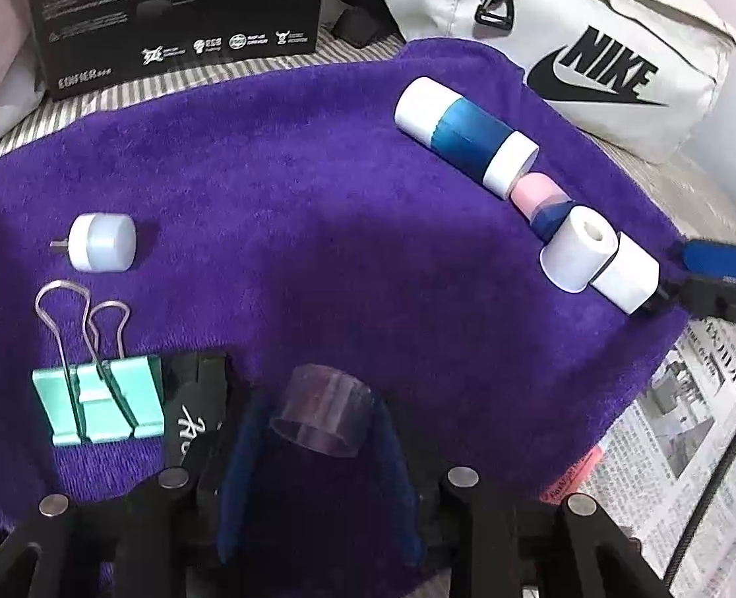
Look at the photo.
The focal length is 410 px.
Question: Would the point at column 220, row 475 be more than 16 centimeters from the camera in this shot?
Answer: Nope.

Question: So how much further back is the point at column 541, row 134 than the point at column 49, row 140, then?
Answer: 10.5 centimeters.

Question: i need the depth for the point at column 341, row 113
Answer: 20.7 centimeters.

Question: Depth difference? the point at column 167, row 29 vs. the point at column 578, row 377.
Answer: 4.9 centimeters.

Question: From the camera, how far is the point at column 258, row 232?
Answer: 16.2 centimeters.

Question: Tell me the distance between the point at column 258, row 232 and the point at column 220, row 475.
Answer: 11.0 centimeters.

